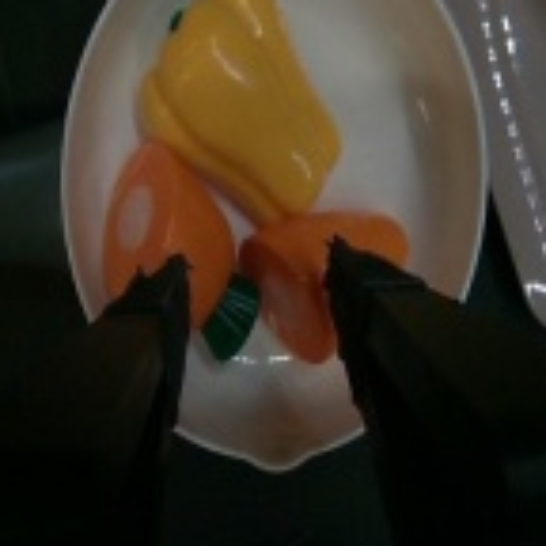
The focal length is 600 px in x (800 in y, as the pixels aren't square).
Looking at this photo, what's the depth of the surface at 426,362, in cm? 9.5 cm.
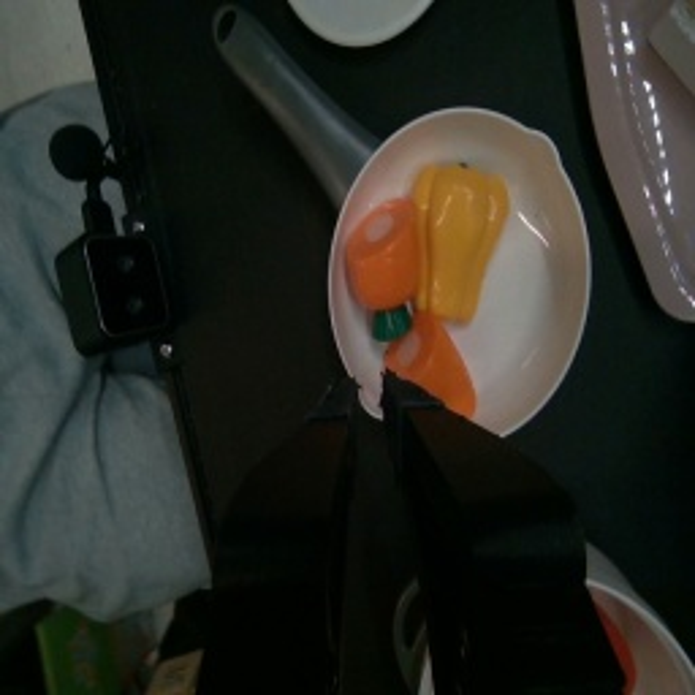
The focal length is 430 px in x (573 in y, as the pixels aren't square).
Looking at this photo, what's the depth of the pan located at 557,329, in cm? 20.0 cm.
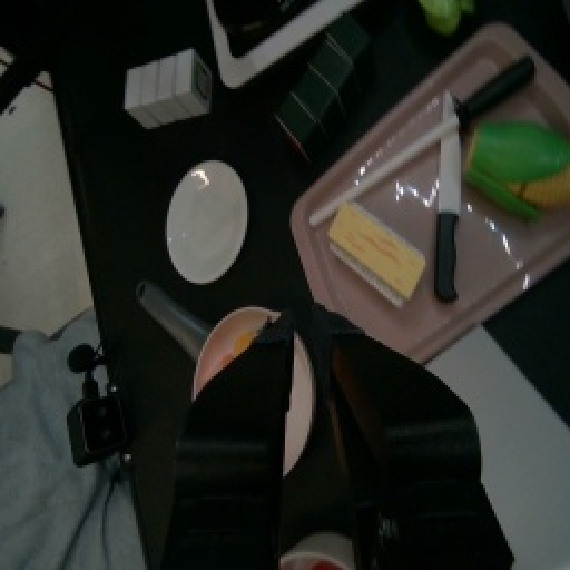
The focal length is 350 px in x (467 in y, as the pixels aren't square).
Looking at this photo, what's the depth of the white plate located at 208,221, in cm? 36.0 cm.
